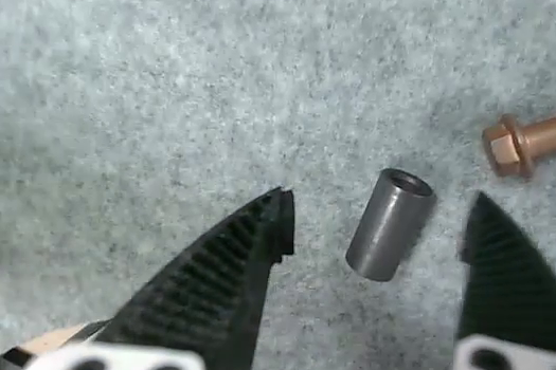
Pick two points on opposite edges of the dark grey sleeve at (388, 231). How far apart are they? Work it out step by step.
True size: about 3.7 cm
Opposite edges: (369, 278), (413, 175)
Size in pixels = sqrt((413 - 369)^2 + (278 - 175)^2) = 112 px
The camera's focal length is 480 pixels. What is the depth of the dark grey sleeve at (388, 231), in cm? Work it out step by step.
Distance = focal length * true size / size in pixels = 480 * 3.7 / 112 = 15.9 cm
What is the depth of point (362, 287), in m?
0.176
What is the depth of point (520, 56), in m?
0.142
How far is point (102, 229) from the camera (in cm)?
19.1
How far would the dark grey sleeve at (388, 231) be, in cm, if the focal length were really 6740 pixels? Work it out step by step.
Distance = focal length * true size / size in pixels = 6740 * 3.7 / 112 = 222.7 cm
